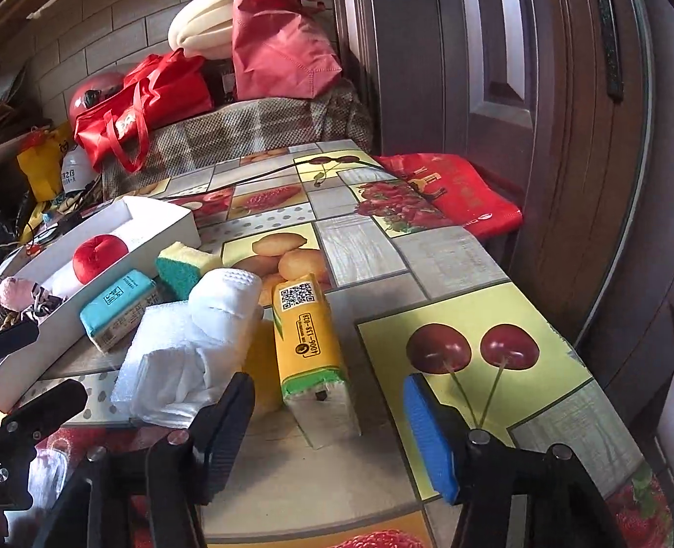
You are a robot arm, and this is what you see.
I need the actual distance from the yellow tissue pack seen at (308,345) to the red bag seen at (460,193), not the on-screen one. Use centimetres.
approx. 56.9 centimetres
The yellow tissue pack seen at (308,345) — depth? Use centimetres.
approx. 11.6 centimetres
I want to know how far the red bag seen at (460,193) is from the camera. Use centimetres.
approx. 57.7 centimetres
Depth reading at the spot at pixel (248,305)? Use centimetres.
approx. 13.6 centimetres
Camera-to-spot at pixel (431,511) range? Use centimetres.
approx. 9.7 centimetres
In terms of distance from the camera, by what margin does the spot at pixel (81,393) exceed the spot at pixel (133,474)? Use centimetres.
approx. 4.9 centimetres
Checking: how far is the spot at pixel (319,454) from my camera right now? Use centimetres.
approx. 12.6 centimetres
